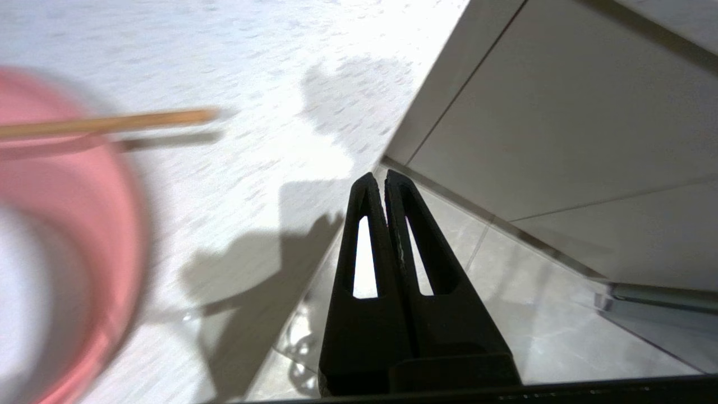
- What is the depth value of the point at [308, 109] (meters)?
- Its depth is about 0.24 meters.
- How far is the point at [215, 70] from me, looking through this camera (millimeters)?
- I'd estimate 244 millimeters.
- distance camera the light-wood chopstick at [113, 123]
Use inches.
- It's roughly 8 inches from the lens.
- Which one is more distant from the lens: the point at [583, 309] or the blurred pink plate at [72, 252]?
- Farther: the point at [583, 309]
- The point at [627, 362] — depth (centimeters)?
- Approximately 99 centimeters.
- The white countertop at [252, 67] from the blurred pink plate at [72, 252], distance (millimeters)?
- Close to 158 millimeters.
